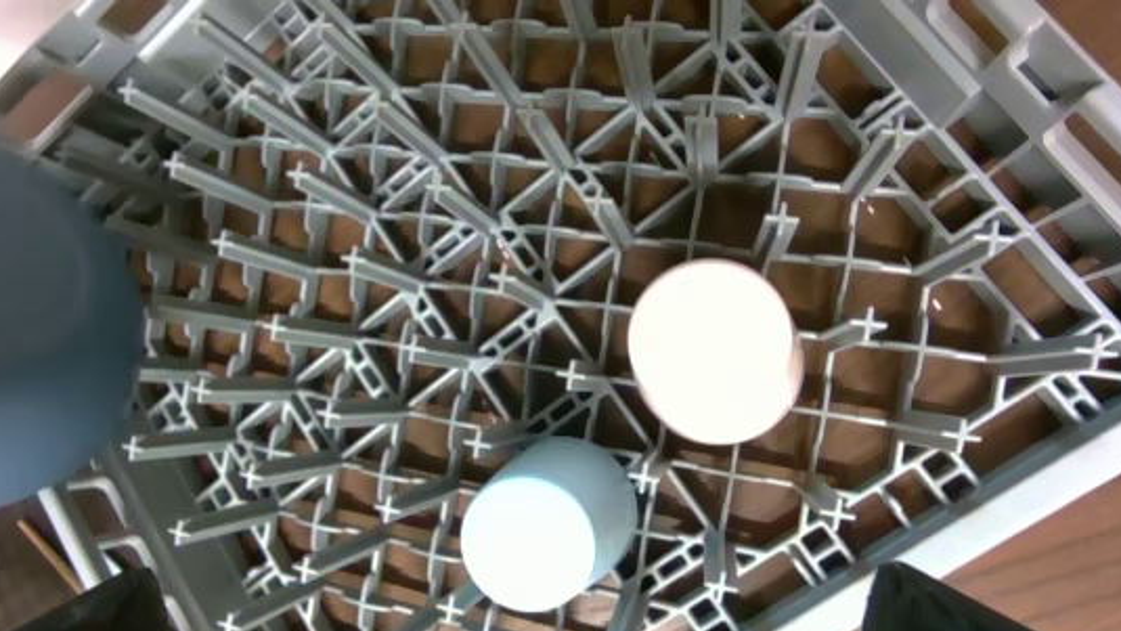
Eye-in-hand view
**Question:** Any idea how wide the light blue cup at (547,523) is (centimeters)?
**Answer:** My estimate is 5.9 cm.

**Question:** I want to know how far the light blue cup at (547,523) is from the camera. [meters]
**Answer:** Estimated at 0.276 m.

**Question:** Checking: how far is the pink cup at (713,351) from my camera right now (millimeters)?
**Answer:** About 240 mm from the camera.

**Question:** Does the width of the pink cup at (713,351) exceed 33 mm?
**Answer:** yes

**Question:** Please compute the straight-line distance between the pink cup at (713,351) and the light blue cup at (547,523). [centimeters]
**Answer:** Best guess: 9.6 cm.

